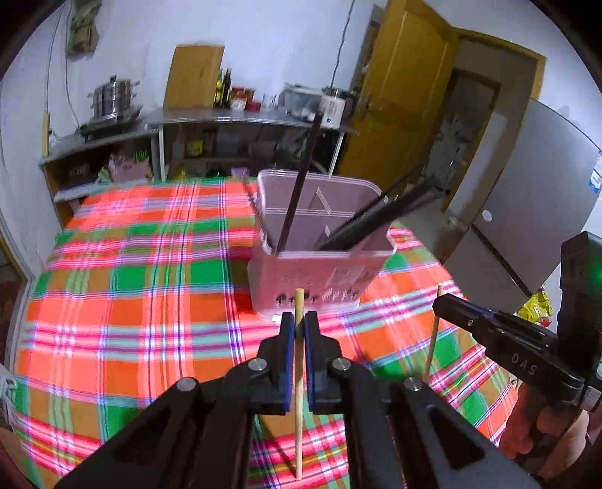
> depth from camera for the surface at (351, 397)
2.4 in
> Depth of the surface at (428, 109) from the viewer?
52.6 in
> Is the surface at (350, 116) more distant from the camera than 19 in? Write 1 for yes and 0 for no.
1
